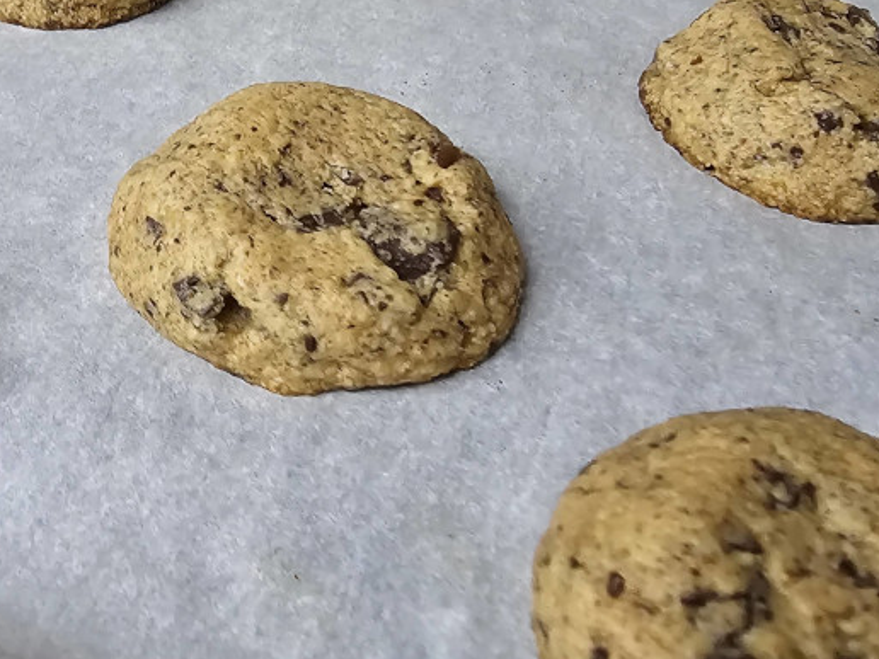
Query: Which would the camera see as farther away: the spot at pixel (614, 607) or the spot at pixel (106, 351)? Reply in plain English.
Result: It's the spot at pixel (106, 351).
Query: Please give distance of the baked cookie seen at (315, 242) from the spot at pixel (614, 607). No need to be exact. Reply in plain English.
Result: Straight line: 70 mm.
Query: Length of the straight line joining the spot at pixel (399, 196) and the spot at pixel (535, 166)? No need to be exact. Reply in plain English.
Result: Somewhere around 37 mm.
